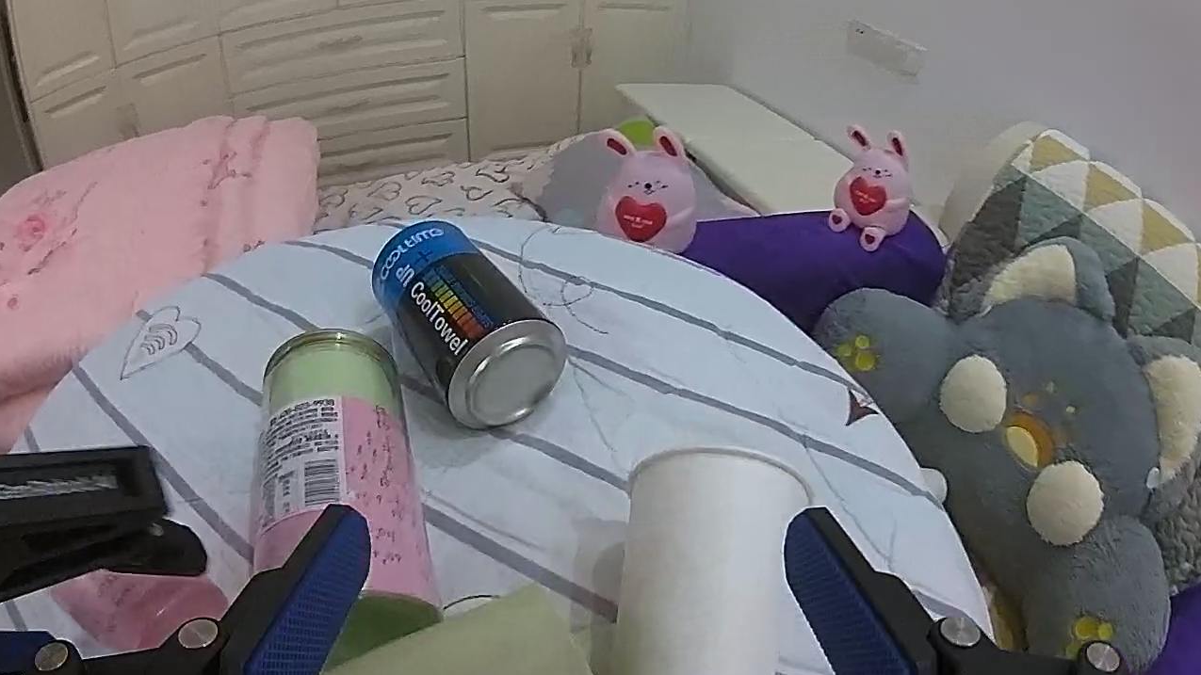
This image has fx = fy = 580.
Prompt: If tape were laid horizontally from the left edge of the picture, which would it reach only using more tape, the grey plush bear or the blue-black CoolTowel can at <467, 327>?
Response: The grey plush bear.

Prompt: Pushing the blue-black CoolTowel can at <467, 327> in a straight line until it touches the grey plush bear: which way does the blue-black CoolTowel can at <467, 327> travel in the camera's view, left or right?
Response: Right.

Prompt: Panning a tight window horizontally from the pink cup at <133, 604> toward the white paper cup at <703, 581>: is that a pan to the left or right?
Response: Right.

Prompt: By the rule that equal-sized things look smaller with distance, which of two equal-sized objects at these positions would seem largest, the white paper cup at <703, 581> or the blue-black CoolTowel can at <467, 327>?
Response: The white paper cup.

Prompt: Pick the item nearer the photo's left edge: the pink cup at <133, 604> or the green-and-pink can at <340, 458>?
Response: The pink cup.

